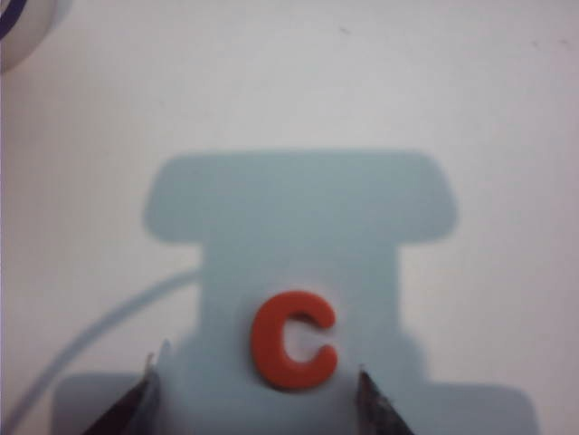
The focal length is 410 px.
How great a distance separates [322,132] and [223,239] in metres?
0.041

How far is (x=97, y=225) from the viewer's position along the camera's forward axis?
0.118 m

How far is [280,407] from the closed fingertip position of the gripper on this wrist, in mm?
20

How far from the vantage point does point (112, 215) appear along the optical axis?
4.66 inches

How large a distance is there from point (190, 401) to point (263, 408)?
20mm

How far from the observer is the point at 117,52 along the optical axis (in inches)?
4.86

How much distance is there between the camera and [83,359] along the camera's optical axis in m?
0.115

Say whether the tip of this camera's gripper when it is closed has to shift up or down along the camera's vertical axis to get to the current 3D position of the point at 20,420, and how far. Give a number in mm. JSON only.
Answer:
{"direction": "down", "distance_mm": 20}

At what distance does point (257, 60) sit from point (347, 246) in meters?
0.060

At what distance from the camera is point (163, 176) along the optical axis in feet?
0.389

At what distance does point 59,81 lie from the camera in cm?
12.4

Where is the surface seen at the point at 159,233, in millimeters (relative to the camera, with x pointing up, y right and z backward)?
(-5, -38, -117)

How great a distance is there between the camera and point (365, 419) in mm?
91

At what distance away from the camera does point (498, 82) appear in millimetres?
115

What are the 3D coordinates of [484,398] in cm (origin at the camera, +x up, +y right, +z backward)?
(-4.7, 4.9, -10.6)

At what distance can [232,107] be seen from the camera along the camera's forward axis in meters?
0.119

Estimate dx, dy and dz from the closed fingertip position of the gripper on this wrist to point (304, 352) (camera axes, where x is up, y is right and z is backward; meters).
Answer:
(0.001, 0.012, -0.014)

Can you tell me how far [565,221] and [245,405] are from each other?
0.098 metres

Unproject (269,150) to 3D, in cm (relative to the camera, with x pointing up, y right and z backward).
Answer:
(1.9, -0.7, -11.7)

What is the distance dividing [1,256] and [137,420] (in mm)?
72

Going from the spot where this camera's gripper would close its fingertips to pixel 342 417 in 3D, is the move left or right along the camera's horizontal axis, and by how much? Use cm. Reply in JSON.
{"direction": "right", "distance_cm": 2.1}
